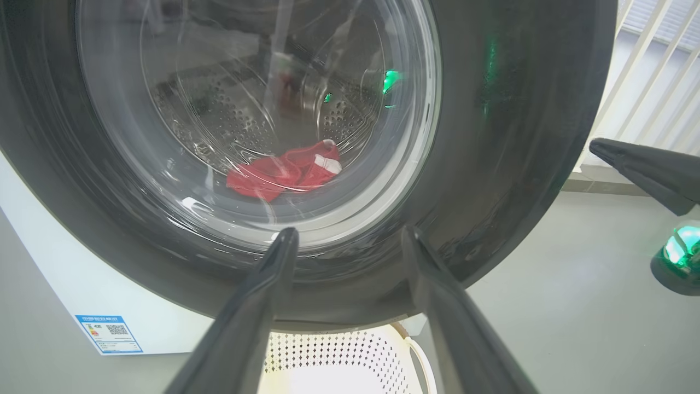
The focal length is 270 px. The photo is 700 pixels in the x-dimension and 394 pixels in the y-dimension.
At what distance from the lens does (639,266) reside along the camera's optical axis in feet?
3.023

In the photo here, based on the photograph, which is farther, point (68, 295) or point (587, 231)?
point (587, 231)

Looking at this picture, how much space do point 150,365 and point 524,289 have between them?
3.073 feet

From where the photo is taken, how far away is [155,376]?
458 millimetres

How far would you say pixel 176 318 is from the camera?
16.42 inches

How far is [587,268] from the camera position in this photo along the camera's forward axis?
89.0cm

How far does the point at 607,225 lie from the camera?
1.146m

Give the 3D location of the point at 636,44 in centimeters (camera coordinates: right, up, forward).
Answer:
(134.6, 79.5, 115.7)

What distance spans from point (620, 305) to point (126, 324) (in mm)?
1218

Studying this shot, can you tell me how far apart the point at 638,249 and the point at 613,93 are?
0.802 meters

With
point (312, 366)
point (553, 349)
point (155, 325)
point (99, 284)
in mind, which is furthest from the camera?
point (553, 349)

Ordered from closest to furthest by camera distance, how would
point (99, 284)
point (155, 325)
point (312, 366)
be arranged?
point (99, 284), point (155, 325), point (312, 366)

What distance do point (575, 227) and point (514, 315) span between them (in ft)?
2.322

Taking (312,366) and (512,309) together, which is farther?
(512,309)

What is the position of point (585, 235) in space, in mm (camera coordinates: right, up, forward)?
(969, -100, 1068)

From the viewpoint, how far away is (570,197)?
4.441ft

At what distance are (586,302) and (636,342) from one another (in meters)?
0.141

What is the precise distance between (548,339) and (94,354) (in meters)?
0.983

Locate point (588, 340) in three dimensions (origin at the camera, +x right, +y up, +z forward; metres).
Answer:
(0.594, -0.325, 0.641)

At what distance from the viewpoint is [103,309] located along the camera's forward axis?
1.255ft

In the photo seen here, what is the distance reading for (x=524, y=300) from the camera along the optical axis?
2.431ft

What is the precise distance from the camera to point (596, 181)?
1.371 meters
